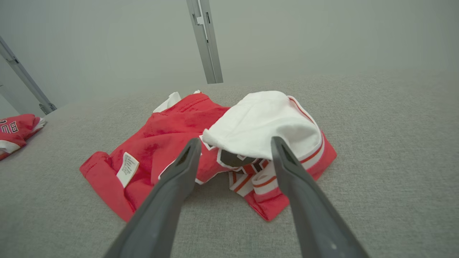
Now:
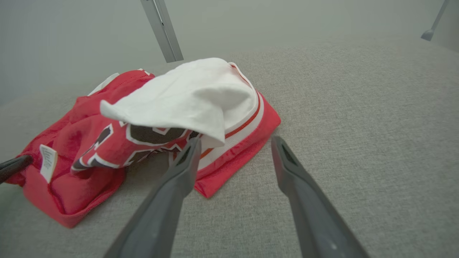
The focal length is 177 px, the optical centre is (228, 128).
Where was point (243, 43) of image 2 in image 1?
[281, 68]
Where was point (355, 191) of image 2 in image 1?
[412, 234]
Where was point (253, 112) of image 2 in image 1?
[317, 147]
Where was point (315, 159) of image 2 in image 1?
[370, 198]
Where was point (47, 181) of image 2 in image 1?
[123, 185]
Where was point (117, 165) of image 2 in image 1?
[202, 182]
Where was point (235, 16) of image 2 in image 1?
[276, 43]
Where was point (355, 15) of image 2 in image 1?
[398, 49]
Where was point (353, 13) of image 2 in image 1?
[396, 46]
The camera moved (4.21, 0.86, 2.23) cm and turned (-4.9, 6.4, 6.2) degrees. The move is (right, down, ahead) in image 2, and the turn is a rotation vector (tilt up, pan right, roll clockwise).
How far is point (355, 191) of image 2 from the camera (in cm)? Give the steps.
Same point in image 1: (412, 234)
Lens distortion: too large to triangulate
Estimated depth ≈ 13.4 cm
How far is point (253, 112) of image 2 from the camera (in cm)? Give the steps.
Same point in image 1: (317, 147)
Lens distortion: small
With the camera's turn undone = (317, 147) rotated by (4.9, -6.4, -6.2) degrees = (294, 123)
Shift in x = 294 − 253 = 41 px
Pixels from centre = 294 − 228 = 66 px
Depth = (focal length × move right − pixels from centre × move ahead) / shift = (177 × 4.21 − 66 × 2.23) / 41 = (745.17 − 147.18) / 41 = 597.99 / 41 = 14.6 cm
